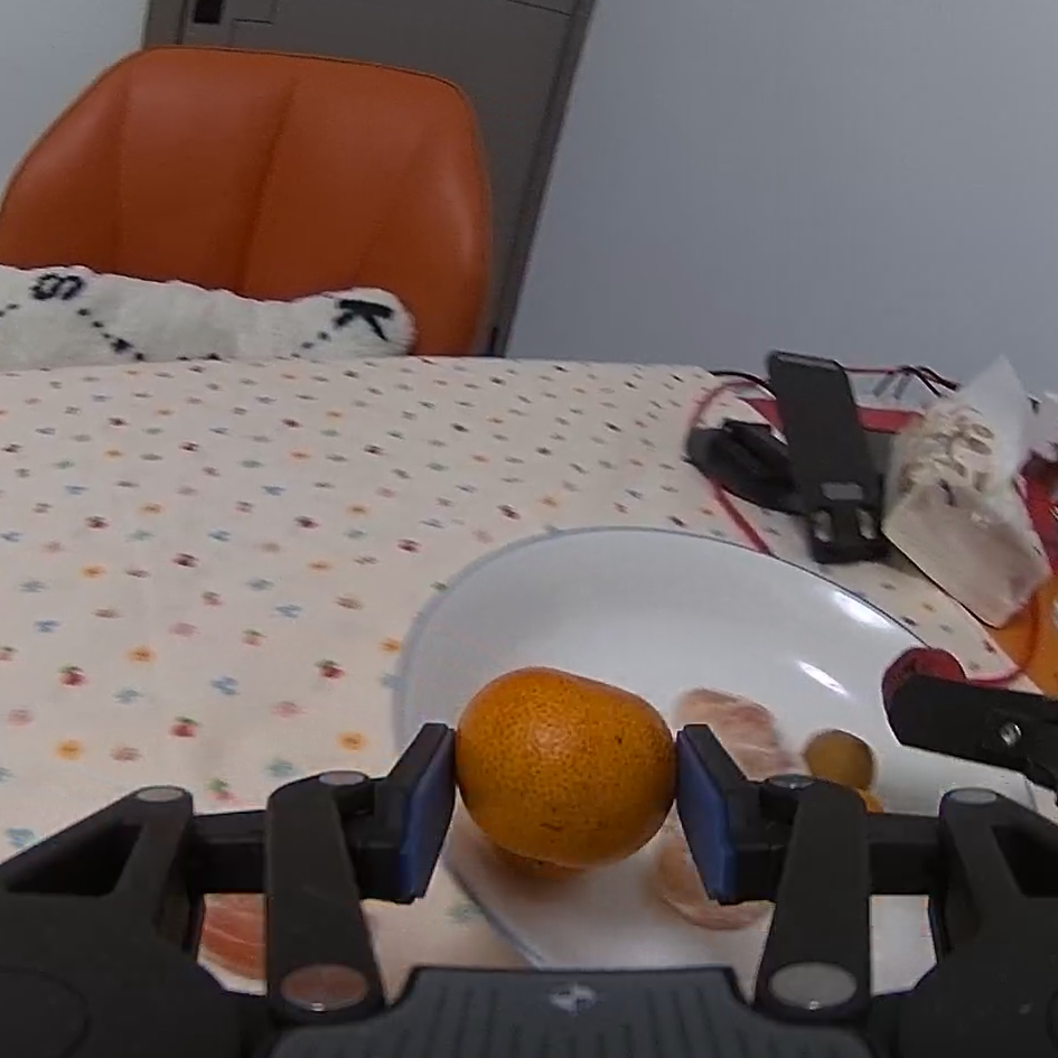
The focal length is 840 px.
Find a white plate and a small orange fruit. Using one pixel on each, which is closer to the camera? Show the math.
White plate: at (656, 612), depth ≈ 30.5 cm
Small orange fruit: at (563, 765), depth ≈ 13.5 cm
Comparison: 13.5 < 30.5
Closer: small orange fruit
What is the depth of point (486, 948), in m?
0.199
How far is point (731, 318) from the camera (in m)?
1.272
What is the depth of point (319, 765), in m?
0.235
